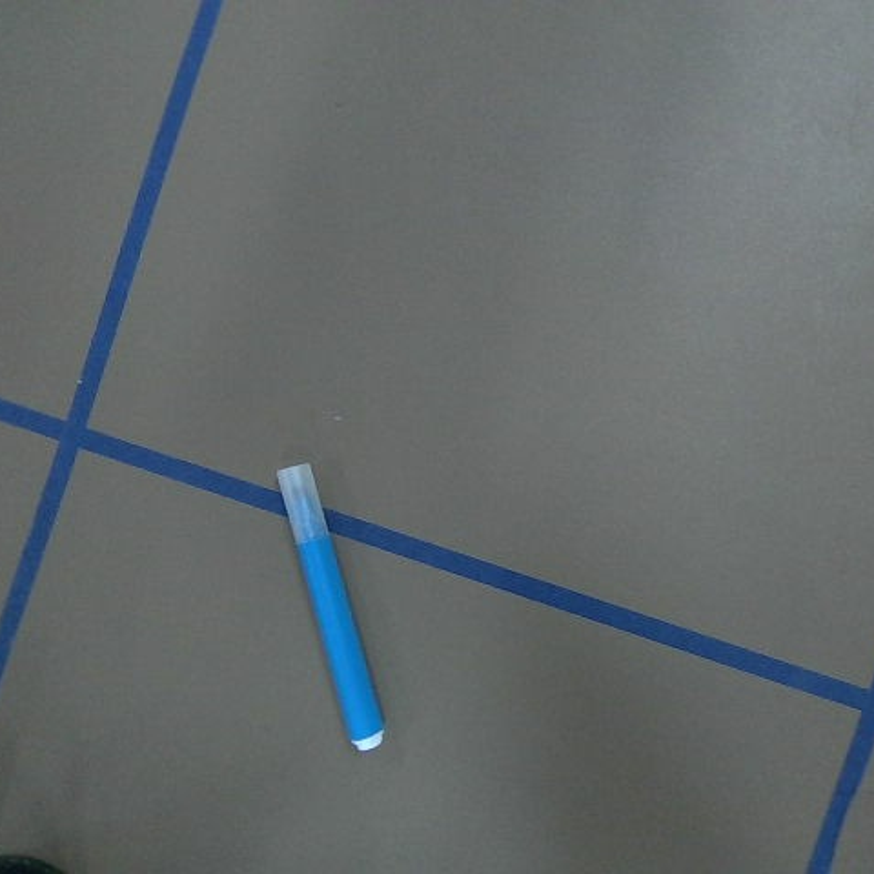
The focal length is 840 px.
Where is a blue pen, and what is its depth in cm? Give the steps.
Location: (299, 490)
Edge pixels: (291, 468), (371, 747)
Apparent size = √((371 - 291)² + (747 - 468)²) = 290 px
True size ≈ 13.2 cm
Distance = focal length × true size / apparent size = 840 × 13.2 / 290 = 38.2 cm
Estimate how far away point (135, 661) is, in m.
0.399
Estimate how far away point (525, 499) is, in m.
0.391
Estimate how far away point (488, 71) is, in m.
0.395
